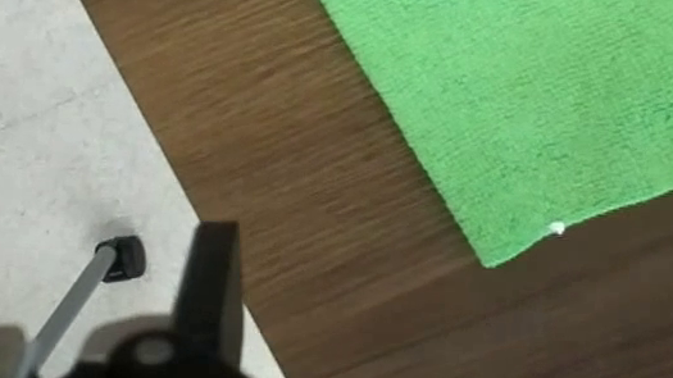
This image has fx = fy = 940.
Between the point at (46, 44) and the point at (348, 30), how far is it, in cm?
~83.4 centimetres
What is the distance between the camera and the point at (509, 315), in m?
~0.353 metres
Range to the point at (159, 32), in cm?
~32.4 centimetres
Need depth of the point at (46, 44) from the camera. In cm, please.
~106.7 centimetres
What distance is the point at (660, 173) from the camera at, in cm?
~32.2 centimetres
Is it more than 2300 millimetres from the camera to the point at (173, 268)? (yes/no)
no
